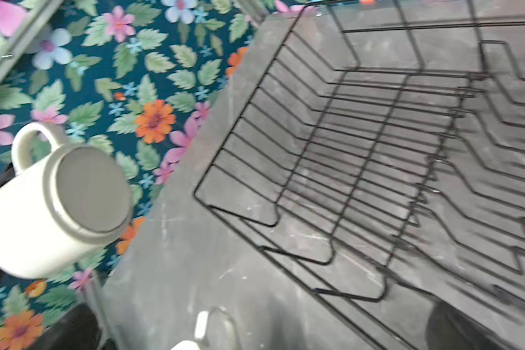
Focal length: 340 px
* **width across the white mug at x=59, y=210 (centimeters):** 10
* **nearer the camera, the rack at x=468, y=150 or the white mug at x=59, y=210:** white mug
* **the handle at x=59, y=141 ↔ the rack at x=468, y=150 distance (centimeters):** 41
